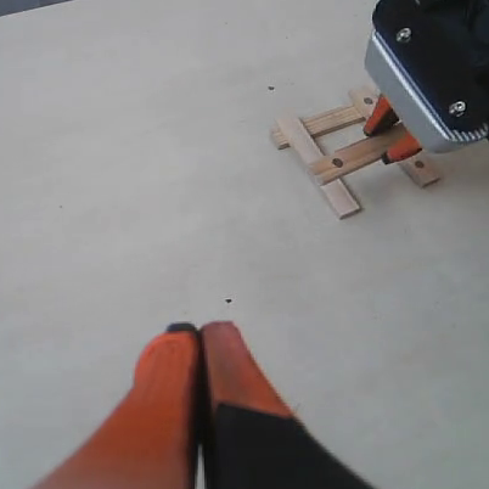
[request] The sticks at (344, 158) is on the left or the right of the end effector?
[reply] right
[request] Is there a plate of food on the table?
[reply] No, there is no plate of food on it.
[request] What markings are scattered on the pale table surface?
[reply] small dark dots
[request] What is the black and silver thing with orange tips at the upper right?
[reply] a robot gripper
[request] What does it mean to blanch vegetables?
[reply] boil briefly, then cool quickly
